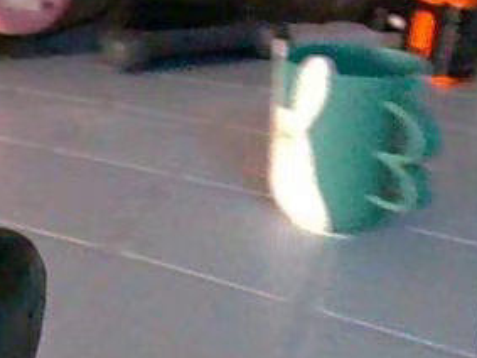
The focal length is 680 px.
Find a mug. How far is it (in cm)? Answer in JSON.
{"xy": [356, 134], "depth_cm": 33.8}
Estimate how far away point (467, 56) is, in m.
0.680
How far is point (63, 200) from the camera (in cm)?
41.2
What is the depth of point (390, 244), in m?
0.375
